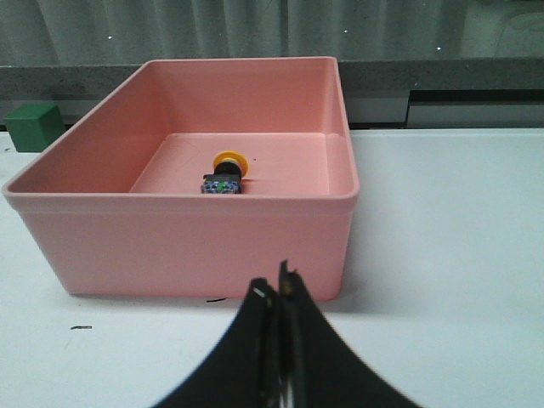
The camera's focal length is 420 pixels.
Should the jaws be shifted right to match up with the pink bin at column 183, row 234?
no
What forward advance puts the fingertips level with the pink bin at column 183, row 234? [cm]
16 cm
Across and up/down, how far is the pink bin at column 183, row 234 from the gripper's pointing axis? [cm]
6 cm left / 5 cm down
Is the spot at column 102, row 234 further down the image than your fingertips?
no
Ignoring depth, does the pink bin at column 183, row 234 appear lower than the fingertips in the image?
no
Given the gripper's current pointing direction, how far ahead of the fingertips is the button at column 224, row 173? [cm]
31 cm
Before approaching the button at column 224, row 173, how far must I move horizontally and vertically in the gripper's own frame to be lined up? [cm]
5 cm left / 6 cm down
